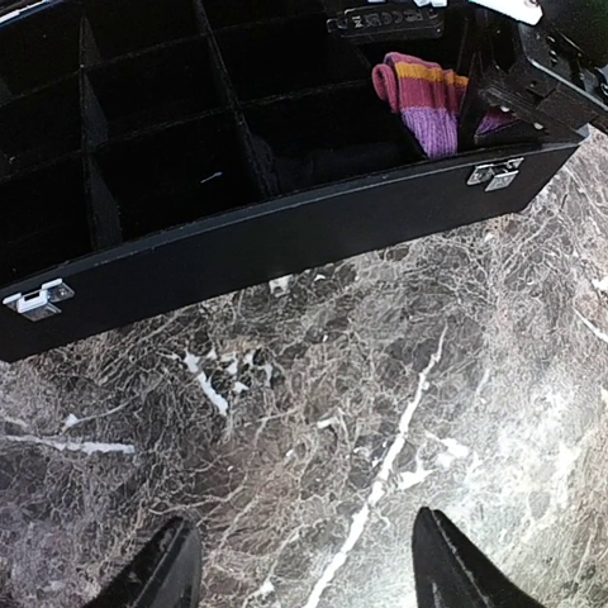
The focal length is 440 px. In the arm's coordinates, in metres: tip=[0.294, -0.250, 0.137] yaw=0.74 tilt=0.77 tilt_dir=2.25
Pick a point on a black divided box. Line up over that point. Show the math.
Black divided box: at (153, 157)
Spot straight below the gripper: (291, 493)
Offset right in the image ≈ -0.078 m
Offset up in the image ≈ 0.177 m
Image right, in the arm's axes = (cos(yaw), sin(yaw)) = (cos(0.74), sin(0.74)) = (0.738, 0.674)
Image up, in the arm's axes = (-sin(yaw), cos(yaw)) = (-0.674, 0.738)
Move = offset right · image right + offset up · image up = -0.078 · (0.738, 0.674) + 0.177 · (-0.674, 0.738) = (-0.177, 0.078) m
Goal = tip + move = (0.294, -0.250) + (-0.177, 0.078) = (0.117, -0.172) m
Length of the move = √((-0.177)² + 0.078²) = 0.193 m
Lined up before the move (within 0.02 m)? 0.193 ≥ 0.02, so no
